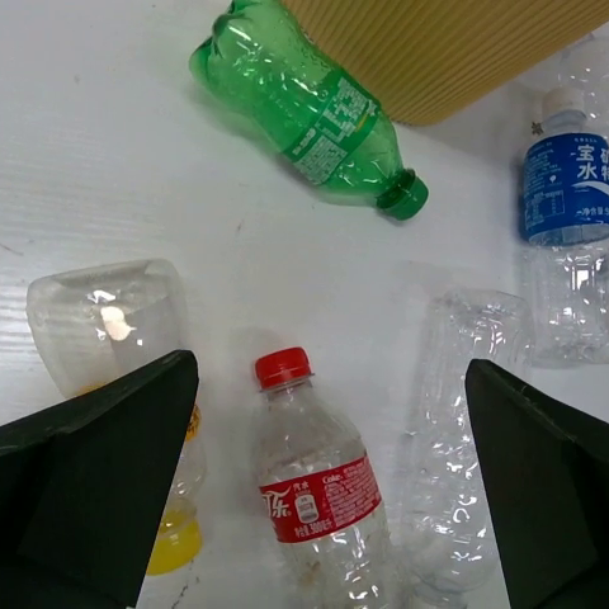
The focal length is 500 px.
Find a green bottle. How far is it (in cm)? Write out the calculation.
Pixel: (260, 64)
Opposite edges: (282, 154), (351, 78)
Size in pixels = sqrt((351 - 282)^2 + (154 - 78)^2) = 103 px
Real size: about 5.6 cm
Distance from the camera = focal length * real size / size in pixels = 500 * 5.6 / 103 = 27.2 cm
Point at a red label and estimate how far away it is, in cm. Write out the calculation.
Pixel: (311, 506)
Opposite edges: (271, 518), (375, 485)
Size in pixels = sqrt((375 - 271)^2 + (518 - 485)^2) = 109 px
Real size: about 5.6 cm
Distance from the camera = focal length * real size / size in pixels = 500 * 5.6 / 109 = 25.7 cm
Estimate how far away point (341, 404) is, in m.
0.311
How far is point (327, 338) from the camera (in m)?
0.311
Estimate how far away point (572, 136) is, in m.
0.349
